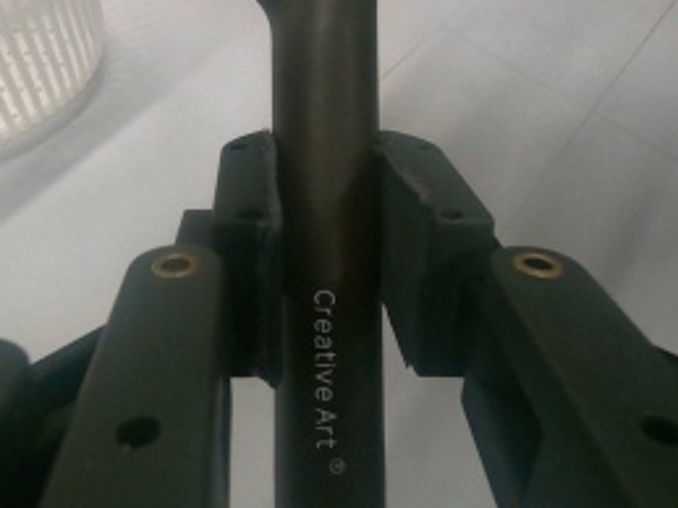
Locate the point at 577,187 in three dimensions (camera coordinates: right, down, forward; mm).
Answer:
(109, -31, 272)

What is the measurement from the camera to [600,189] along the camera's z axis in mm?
273

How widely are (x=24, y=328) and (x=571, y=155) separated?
0.251 m

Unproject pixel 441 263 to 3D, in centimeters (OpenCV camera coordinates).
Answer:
(1.5, 0.1, 8.5)

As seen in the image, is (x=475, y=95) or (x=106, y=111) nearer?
(x=106, y=111)

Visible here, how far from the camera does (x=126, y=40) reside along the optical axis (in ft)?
0.904

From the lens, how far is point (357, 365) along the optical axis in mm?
97

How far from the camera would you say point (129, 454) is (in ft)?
0.164

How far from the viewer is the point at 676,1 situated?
363 mm

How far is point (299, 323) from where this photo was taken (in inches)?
3.82

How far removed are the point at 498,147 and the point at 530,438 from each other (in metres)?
0.226

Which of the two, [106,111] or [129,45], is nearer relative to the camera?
[106,111]

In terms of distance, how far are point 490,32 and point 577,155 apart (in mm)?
90

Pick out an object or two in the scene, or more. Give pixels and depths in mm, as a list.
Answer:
- handle (328, 247): 97 mm

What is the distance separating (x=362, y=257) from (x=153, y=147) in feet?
0.580

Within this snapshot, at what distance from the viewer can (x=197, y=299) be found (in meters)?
0.071

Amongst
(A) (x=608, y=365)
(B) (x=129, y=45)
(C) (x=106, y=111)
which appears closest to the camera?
(A) (x=608, y=365)

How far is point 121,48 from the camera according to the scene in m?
0.272
